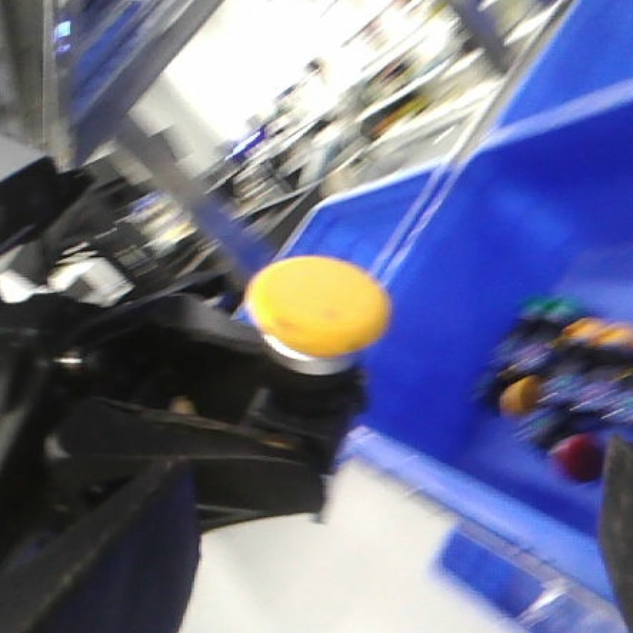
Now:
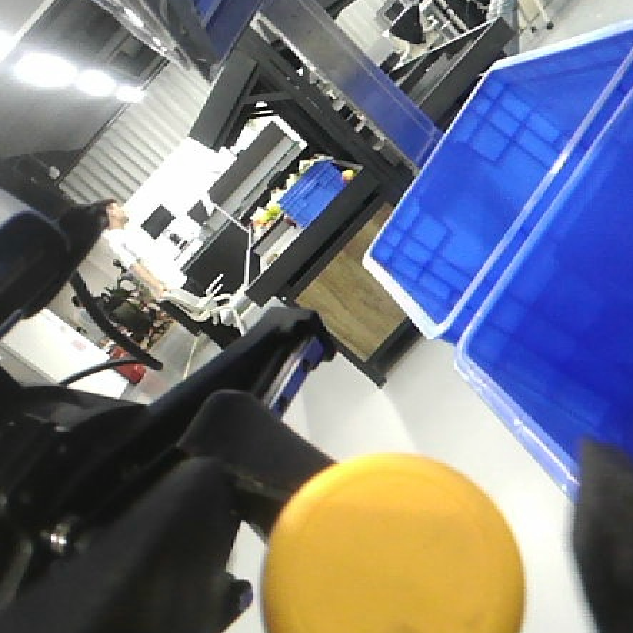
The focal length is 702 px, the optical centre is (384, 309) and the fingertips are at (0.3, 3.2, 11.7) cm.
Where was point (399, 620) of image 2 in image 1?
[328, 308]
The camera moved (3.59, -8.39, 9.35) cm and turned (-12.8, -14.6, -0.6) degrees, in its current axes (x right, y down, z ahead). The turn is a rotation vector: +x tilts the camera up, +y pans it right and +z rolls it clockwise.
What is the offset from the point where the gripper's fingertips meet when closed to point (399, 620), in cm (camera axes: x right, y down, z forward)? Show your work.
Match in image 1: (328, 308)
Lens distortion: small
Without the rotation = (328, 308) rotated by (12.8, 14.6, 0.6) degrees = (511, 147)
Shift in y = 147 - 620 = -473 px
Pixels from centre = 147 - 309 = -162 px
Depth = (focal length · move down - pixels from centre · move ahead) / shift = (702 · (-8.39) - (-162) · 9.35) / (-473) = (-5889.78 - (-1514.7)) / (-473) = -4375.08 / (-473) = 9.2 cm
Right of the camera = (x - centre x) · depth / focal length = (399 - 384) · 9.2 / 702 = 0.2 cm
Down from the camera = (y - centre y) · depth / focal length = (620 - 309) · 9.2 / 702 = 4.1 cm
Offset = (right, down, depth) - fingertips = (0.2, 4.1, 9.2) - (0.3, 3.2, 11.7) = (-0.1, 0.9, -2.5) cm
Would the fingertips close on that exact spot? maybe
